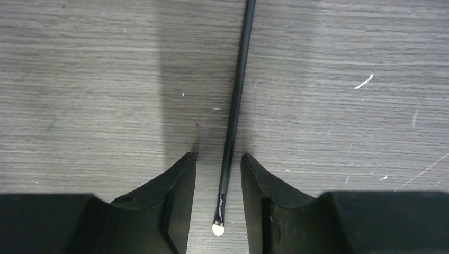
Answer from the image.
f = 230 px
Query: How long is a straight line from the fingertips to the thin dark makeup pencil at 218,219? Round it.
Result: Around 5 centimetres to the thin dark makeup pencil at 218,219.
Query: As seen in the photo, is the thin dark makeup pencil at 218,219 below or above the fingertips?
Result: In the photo, the thin dark makeup pencil at 218,219 is below the fingertips.
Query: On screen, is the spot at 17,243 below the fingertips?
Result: Yes.
